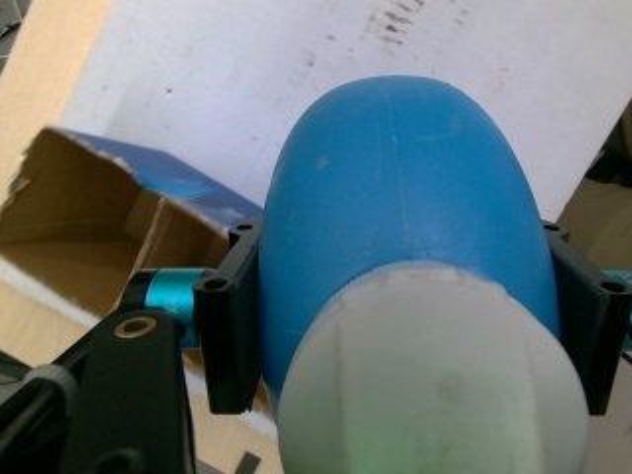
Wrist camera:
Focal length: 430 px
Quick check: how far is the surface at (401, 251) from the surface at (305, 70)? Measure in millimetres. ~398 mm
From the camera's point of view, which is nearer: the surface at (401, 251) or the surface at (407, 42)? The surface at (401, 251) is closer to the camera.
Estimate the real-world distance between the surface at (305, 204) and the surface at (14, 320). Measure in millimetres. I get 571 mm.
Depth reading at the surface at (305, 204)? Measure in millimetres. Roughly 86 mm from the viewpoint.
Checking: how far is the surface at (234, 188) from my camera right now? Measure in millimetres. About 458 mm from the camera.
